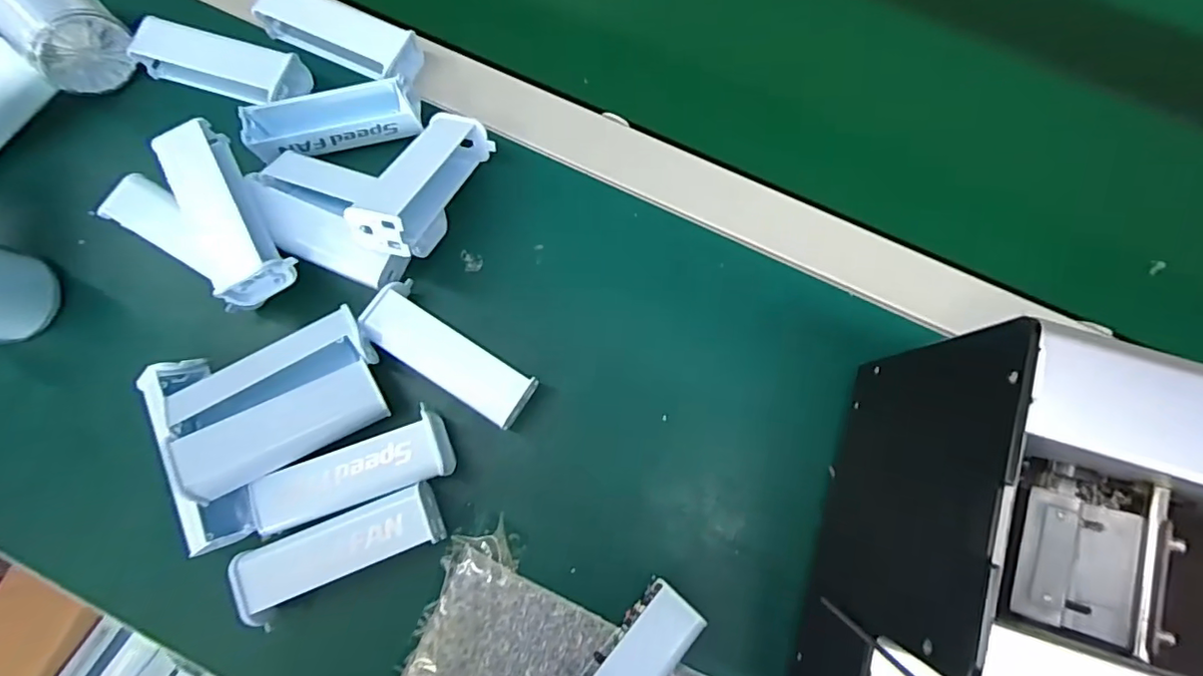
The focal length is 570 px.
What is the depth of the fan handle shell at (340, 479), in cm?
32.1
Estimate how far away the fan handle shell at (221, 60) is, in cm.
37.6
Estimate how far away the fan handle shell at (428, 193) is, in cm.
33.1
